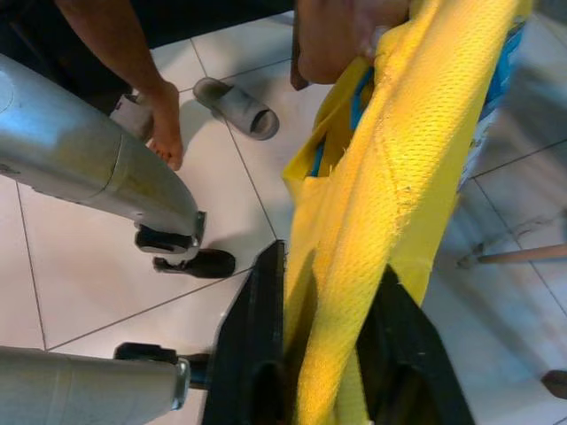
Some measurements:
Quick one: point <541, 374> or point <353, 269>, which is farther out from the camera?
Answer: Point <541, 374>.
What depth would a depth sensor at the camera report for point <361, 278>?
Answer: 69 mm.
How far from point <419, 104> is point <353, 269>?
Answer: 40 mm.
